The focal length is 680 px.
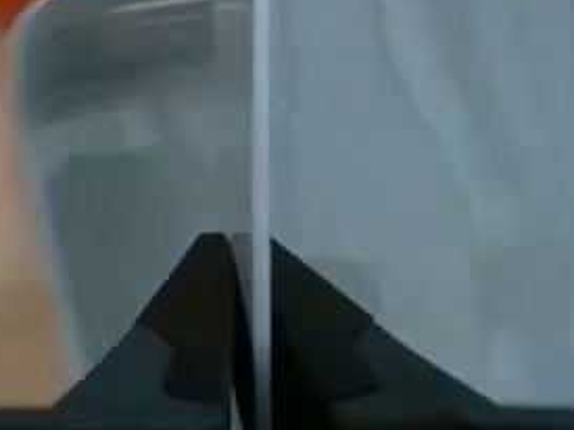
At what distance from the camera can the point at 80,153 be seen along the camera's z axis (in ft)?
0.951

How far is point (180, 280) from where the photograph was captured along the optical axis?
3.35 inches

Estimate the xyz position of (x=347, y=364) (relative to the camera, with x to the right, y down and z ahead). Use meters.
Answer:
(0.005, 0.014, 0.068)

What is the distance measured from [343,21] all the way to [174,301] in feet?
0.327

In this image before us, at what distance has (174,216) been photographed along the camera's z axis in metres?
0.304

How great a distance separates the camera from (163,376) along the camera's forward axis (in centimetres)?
6.2

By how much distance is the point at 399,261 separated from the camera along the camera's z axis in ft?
0.527

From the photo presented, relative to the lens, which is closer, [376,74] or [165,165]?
[376,74]

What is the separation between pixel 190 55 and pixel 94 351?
13.5 centimetres

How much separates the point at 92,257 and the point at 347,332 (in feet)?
0.753

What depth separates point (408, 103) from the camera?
0.162 m

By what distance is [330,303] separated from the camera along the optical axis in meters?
0.082

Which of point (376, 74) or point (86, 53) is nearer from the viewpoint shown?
point (376, 74)

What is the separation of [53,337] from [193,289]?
0.220 metres

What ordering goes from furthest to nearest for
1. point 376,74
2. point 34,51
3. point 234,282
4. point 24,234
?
point 24,234 > point 34,51 > point 376,74 > point 234,282

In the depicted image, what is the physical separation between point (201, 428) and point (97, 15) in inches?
8.37

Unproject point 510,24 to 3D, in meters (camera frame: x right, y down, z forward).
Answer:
(0.052, -0.046, 0.169)

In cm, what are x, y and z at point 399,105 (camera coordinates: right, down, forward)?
(2.5, -2.6, 16.1)

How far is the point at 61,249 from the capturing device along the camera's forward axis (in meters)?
0.279

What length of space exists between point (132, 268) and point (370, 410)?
0.244 metres

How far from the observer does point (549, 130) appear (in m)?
0.171

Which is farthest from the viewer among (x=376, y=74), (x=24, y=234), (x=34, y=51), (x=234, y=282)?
(x=24, y=234)

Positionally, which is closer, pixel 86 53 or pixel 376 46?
pixel 376 46
